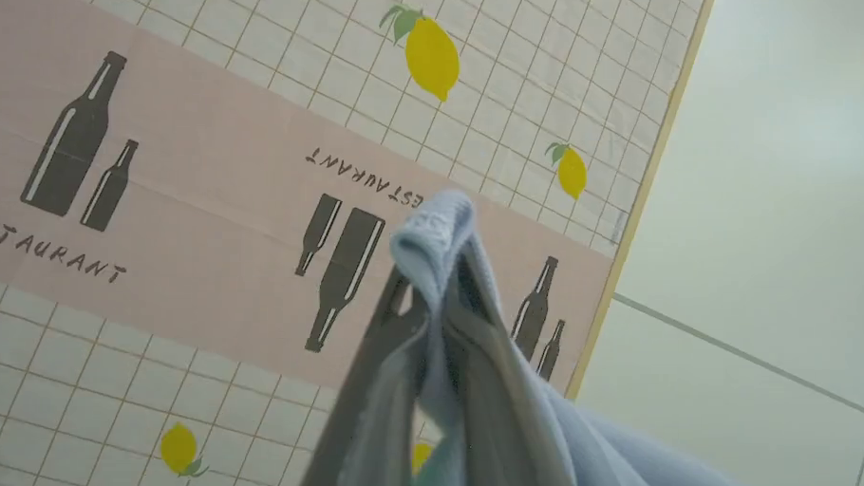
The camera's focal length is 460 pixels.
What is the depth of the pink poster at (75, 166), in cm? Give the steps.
Physical span ~ 31.1 cm
Edge pixels: (19, 287), (139, 30)
Span in the image = sqrt((139 - 19)**2 + (287 - 30)**2) = 284 px
Distance from the camera = focal length * physical span / span in the image = 460 * 31.1 / 284 = 50.4 cm
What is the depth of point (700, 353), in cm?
88.8
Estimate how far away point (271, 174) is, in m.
0.559
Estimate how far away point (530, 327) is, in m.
0.659
